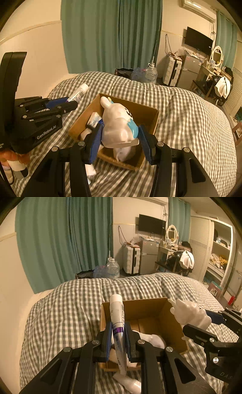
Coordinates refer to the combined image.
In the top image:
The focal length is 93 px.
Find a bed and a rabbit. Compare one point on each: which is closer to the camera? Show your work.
Bed: at (174, 105), depth ≈ 34.6 cm
Rabbit: at (116, 121), depth ≈ 10.0 cm
Compare the depths: 10.0 < 34.6
Closer: rabbit
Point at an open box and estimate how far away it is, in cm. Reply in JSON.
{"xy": [145, 110], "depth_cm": 30.0}
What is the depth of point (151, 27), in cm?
150.0
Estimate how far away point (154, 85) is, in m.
0.48
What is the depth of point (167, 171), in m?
0.04
